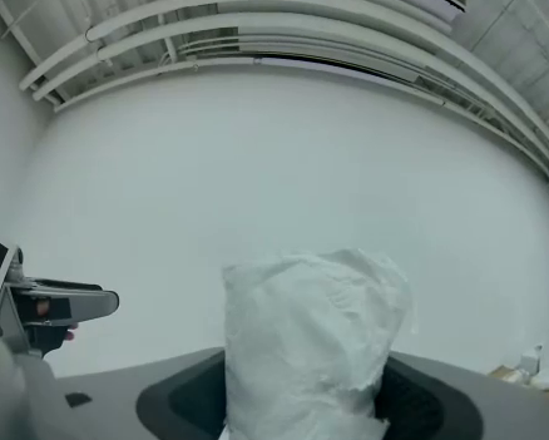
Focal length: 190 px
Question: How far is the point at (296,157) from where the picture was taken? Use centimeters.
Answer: 86cm

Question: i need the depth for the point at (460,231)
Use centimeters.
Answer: 72cm

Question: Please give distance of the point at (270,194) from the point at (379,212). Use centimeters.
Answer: 48cm

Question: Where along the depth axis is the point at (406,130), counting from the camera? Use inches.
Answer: 38in

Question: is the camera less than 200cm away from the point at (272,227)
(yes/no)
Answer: Yes

